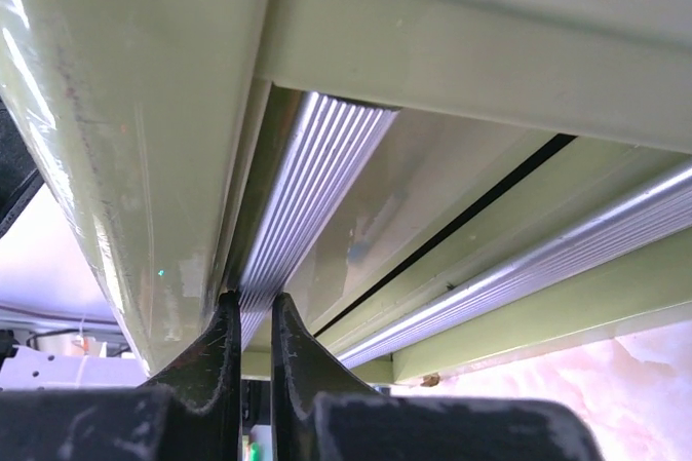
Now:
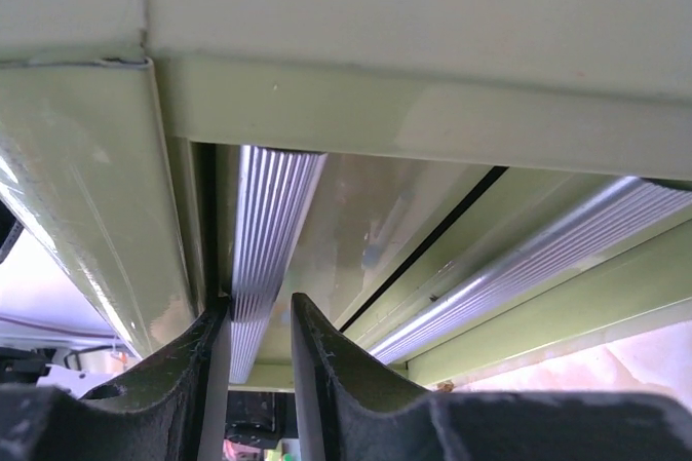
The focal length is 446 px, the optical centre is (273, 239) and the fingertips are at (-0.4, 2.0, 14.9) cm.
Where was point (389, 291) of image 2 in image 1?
[396, 280]
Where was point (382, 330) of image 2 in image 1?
[385, 318]
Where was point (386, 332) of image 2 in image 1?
[390, 320]
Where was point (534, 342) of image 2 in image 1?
[530, 337]
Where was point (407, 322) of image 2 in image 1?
[416, 311]
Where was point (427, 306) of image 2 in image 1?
[442, 294]
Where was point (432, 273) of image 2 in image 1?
[454, 261]
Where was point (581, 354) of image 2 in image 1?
[586, 348]
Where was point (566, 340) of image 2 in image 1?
[567, 335]
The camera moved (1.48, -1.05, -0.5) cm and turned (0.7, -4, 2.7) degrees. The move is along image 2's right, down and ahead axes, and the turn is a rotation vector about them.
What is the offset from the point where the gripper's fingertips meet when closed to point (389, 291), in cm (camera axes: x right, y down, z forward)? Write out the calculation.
Match in image 1: (396, 280)
Lens distortion: small
Without the rotation = (396, 280) rotated by (-0.7, 4, -2.7) degrees = (432, 280)
Disparity in x = 432 - 389 = 43 px
Pixels from centre = 432 - 273 = 159 px
Depth = (focal length * move right - pixels from centre * move ahead) / disparity = (446 * 1.48 - 159 * (-0.5)) / 43 = (660.08 - (-79.5)) / 43 = 739.58 / 43 = 17.2 cm
Right of the camera = (x - centre x) * depth / focal length = (389 - 273) * 17.2 / 446 = 4.5 cm
Down from the camera = (y - centre y) * depth / focal length = (291 - 239) * 17.2 / 446 = 2.0 cm
From the fingertips = (right, down, depth) - fingertips = (4.5, 2.0, 17.2) - (-0.4, 2.0, 14.9) = (4.9, 0.0, 2.3) cm
Between the fingers? no
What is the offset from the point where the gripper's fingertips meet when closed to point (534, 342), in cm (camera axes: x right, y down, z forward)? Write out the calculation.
Match in image 1: (530, 337)
Lens distortion: small
Without the rotation = (530, 337) rotated by (-0.7, 4, -2.7) degrees = (579, 334)
Disparity in x = 579 - 534 = 45 px
Pixels from centre = 579 - 273 = 306 px
Depth = (focal length * move right - pixels from centre * move ahead) / disparity = (446 * 1.48 - 306 * (-0.5)) / 45 = (660.08 - (-153)) / 45 = 813.08 / 45 = 18.1 cm
Right of the camera = (x - centre x) * depth / focal length = (534 - 273) * 18.1 / 446 = 10.6 cm
Down from the camera = (y - centre y) * depth / focal length = (342 - 239) * 18.1 / 446 = 4.2 cm
From the fingertips = (right, down, depth) - fingertips = (10.6, 4.2, 18.1) - (-0.4, 2.0, 14.9) = (11.0, 2.2, 3.2) cm
Between the fingers? no
